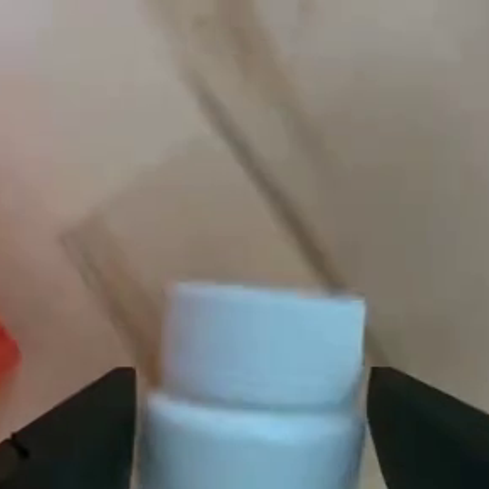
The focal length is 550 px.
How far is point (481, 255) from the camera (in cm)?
11.7
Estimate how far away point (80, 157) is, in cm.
12.4
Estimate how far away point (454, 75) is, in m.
0.12
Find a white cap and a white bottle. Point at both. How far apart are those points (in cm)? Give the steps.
White cap: pixel (262, 345), depth ≈ 9.6 cm
White bottle: pixel (252, 433), depth ≈ 9.4 cm
Difference in the image plane ≈ 1.5 cm
Depth difference = 9.6 - 9.4 = 0.2 cm
Total distance = √(difference in the image plane² + depth difference²) = √(1.5² + 0.2²) = 1.5 cm
